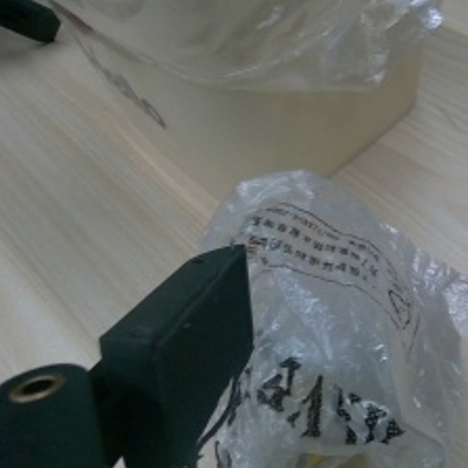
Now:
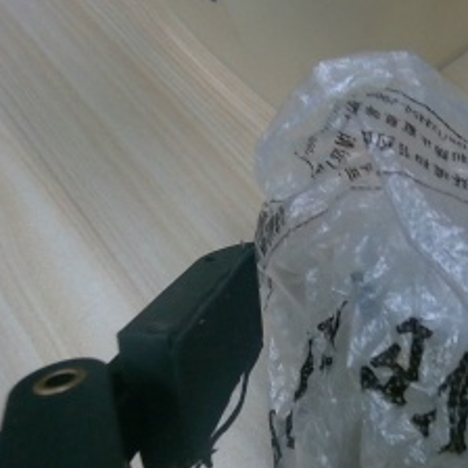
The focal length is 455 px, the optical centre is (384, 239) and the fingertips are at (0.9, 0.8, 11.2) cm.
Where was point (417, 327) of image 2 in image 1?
[291, 362]
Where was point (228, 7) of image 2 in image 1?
[176, 134]
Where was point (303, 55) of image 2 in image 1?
[236, 165]
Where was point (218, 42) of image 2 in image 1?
[170, 153]
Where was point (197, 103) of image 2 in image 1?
[154, 199]
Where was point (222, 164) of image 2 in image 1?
[176, 248]
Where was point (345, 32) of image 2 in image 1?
[266, 148]
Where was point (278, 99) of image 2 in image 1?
[220, 194]
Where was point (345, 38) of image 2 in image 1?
[266, 152]
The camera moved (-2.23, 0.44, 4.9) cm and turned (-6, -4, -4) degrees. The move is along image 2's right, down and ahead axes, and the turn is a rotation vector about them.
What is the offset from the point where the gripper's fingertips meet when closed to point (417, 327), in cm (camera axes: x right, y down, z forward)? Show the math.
Match in image 1: (291, 362)
Lens distortion: small
Without the rotation = (291, 362) rotated by (6, 4, 4) degrees = (319, 306)
Shift in x = 319 − 417 = -98 px
Pixels from centre = 319 − 384 = -65 px
Depth = (focal length × move right − pixels from centre × move ahead) ÷ shift = (455 × (-2.23) − (-65) × 4.9) ÷ (-98) = (-1014.65 − (-318.5)) ÷ (-98) = -696.15 ÷ (-98) = 7.1 cm
Right of the camera = (x − centre x) × depth ÷ focal length = (417 − 384) × 7.1 ÷ 455 = 0.5 cm
Down from the camera = (y − centre y) × depth ÷ focal length = (327 − 239) × 7.1 ÷ 455 = 1.4 cm
From the fingertips = (right, down, depth) − fingertips = (0.5, 1.4, 7.1) − (0.9, 0.8, 11.2) = (-0.4, 0.6, -4.1) cm
Is that point where the fingertips would close? maybe
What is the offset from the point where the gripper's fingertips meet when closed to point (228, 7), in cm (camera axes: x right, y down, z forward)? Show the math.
Match in image 1: (176, 134)
Lens distortion: small
Without the rotation = (176, 134) rotated by (6, 4, 4) degrees = (217, 73)
Shift in y = 73 − 7 = 66 px
Pixels from centre = 73 − 239 = -166 px
Depth = (focal length × move down − pixels from centre × move ahead) ÷ shift = (455 × 0.44 − (-166) × 4.9) ÷ 66 = (200.2 − (-813.4)) ÷ 66 = 1013.6 ÷ 66 = 15.4 cm
Right of the camera = (x − centre x) × depth ÷ focal length = (228 − 384) × 15.4 ÷ 455 = -5.3 cm
Down from the camera = (y − centre y) × depth ÷ focal length = (7 − 239) × 15.4 ÷ 455 = -7.9 cm
From the fingertips = (right, down, depth) − fingertips = (-5.3, -7.9, 15.4) − (0.9, 0.8, 11.2) = (-6.2, -8.7, 4.2) cm
Is that point where the fingertips would close? no
